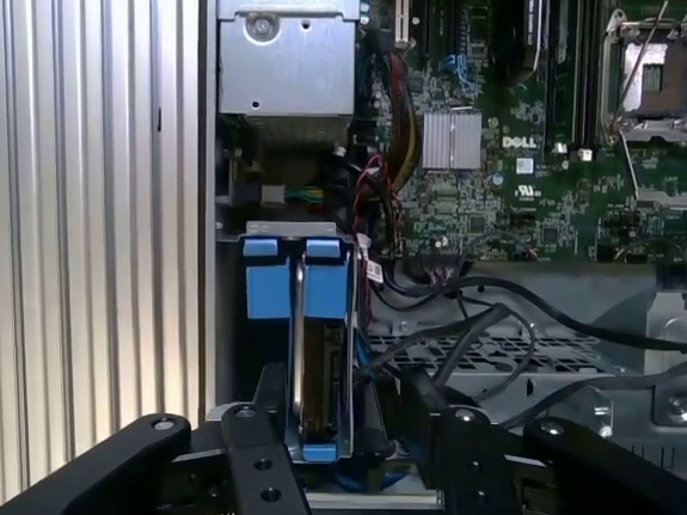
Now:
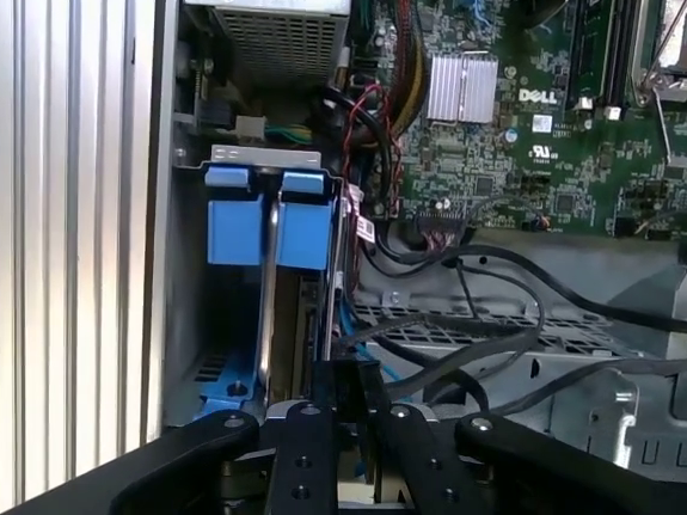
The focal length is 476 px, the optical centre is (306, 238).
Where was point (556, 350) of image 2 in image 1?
[547, 370]
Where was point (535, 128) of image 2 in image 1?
[519, 170]
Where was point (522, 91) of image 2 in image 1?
[505, 138]
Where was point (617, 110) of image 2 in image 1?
[588, 152]
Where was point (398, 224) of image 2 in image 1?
[402, 261]
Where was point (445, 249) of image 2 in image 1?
[446, 282]
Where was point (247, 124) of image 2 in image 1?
[270, 192]
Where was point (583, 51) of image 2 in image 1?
[556, 102]
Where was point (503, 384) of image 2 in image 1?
[503, 403]
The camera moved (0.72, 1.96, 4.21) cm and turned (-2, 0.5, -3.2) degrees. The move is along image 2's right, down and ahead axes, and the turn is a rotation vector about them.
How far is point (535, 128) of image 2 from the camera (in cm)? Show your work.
Same point in image 1: (519, 170)
Lens distortion: small
Corrected for the turn = (519, 170) rotated by (2, -0.5, 3.2) degrees = (519, 165)
Parallax in y = 165 − 128 = 37 px
Pixels from centre = 165 − 238 = -73 px
Depth = (focal length × move down − pixels from centre × move ahead) / parallax = (476 × 1.96 − (-73) × 4.21) / 37 = (932.96 − (-307.33)) / 37 = 1240.29 / 37 = 33.5 cm
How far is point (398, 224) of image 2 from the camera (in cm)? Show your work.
Same point in image 1: (402, 261)
Lens distortion: small
Corrected for the turn = (402, 261) rotated by (2, -0.5, 3.2) degrees = (397, 250)
Parallax in y = 250 − 224 = 26 px
Pixels from centre = 250 − 238 = 12 px
Depth = (focal length × move down − pixels from centre × move ahead) / parallax = (476 × 1.96 − 12 × 4.21) / 26 = (932.96 − 50.52) / 26 = 882.44 / 26 = 33.9 cm
